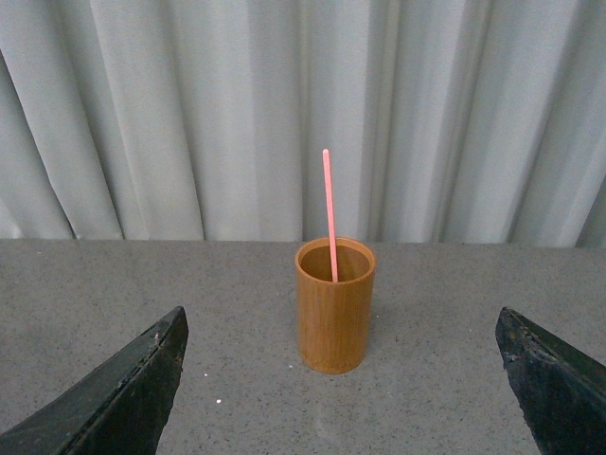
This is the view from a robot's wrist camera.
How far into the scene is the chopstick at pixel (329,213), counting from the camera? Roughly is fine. 41 centimeters
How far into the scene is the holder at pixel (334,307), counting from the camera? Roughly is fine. 36 centimeters
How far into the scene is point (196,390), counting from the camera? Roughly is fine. 40 centimeters
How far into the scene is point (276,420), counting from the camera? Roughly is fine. 37 centimeters
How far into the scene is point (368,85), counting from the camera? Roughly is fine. 52 centimeters
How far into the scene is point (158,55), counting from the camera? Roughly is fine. 50 centimeters
